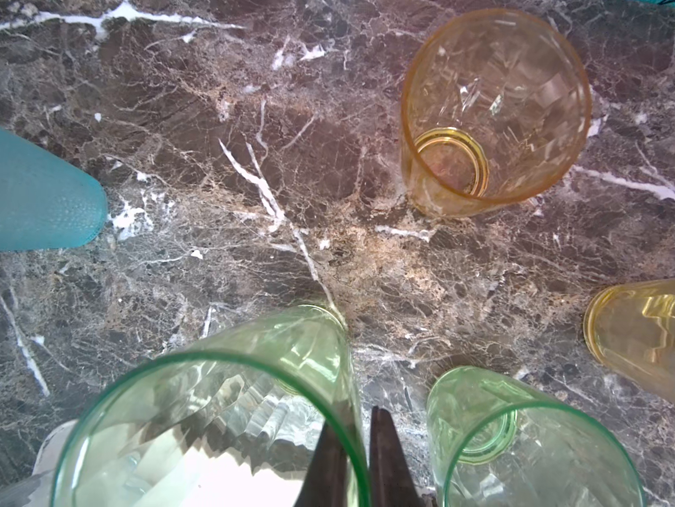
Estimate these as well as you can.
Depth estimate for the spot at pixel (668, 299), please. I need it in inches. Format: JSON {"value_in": 5.7}
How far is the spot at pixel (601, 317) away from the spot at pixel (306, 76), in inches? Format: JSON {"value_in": 10.6}
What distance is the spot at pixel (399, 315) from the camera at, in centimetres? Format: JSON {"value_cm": 21.1}
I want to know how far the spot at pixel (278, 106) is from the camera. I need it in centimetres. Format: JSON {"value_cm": 23.2}
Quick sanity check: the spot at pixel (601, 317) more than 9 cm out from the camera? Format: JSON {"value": true}
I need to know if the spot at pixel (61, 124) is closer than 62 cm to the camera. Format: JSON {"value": true}
